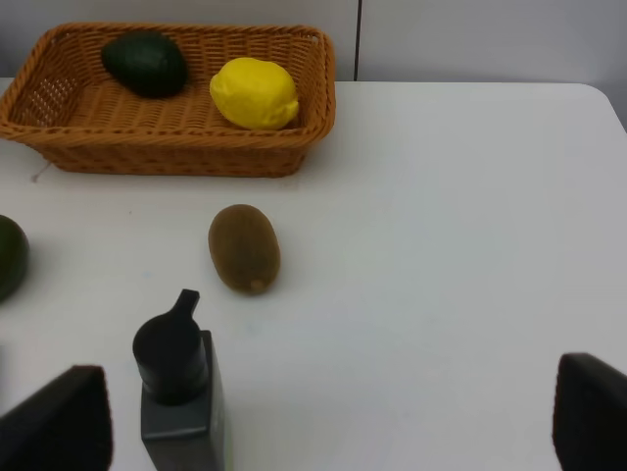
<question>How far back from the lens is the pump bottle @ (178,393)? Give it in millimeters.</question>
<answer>275 millimeters.</answer>
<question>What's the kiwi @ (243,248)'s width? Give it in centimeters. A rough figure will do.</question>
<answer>5 centimeters.</answer>
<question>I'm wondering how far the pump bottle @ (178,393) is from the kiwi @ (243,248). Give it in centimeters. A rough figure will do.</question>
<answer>18 centimeters.</answer>
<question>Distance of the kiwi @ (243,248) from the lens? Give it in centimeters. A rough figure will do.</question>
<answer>45 centimeters.</answer>
